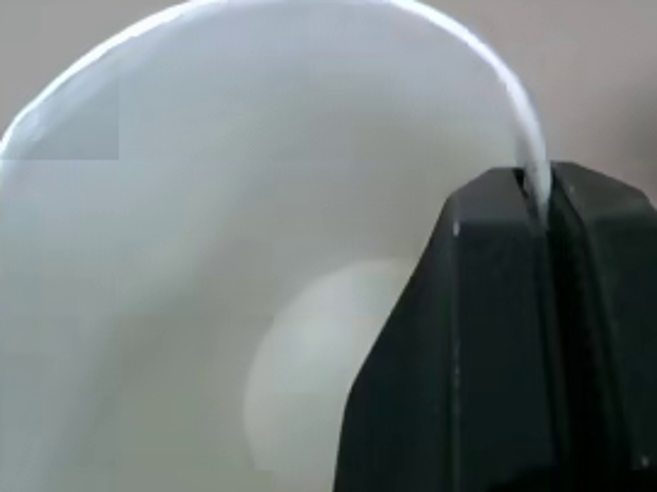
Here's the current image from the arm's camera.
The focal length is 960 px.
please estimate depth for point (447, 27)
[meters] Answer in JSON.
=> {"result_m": 0.093}
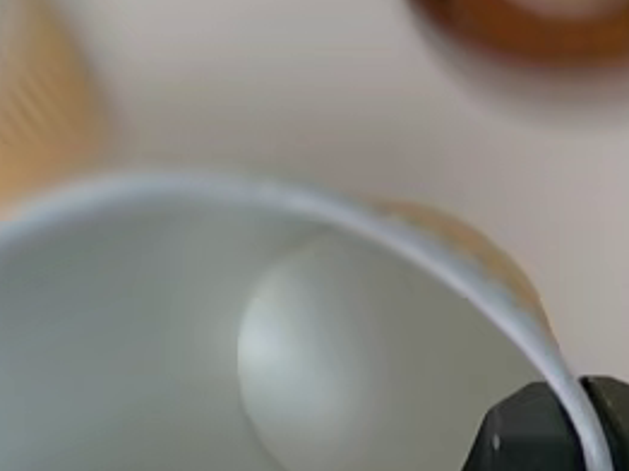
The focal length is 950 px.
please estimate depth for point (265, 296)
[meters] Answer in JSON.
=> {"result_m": 0.150}
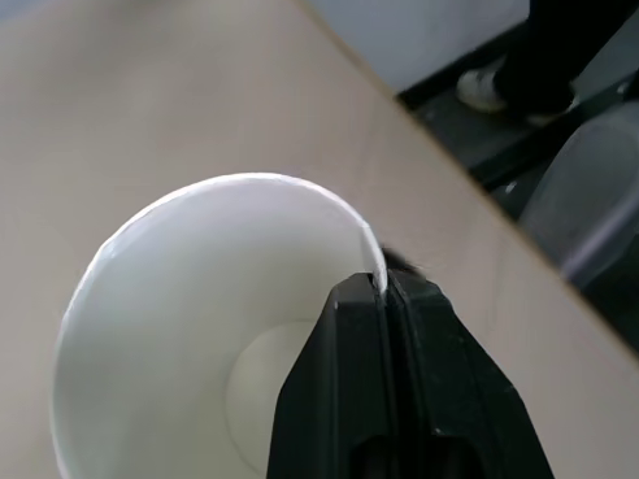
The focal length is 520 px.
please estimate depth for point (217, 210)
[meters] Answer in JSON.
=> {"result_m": 0.105}
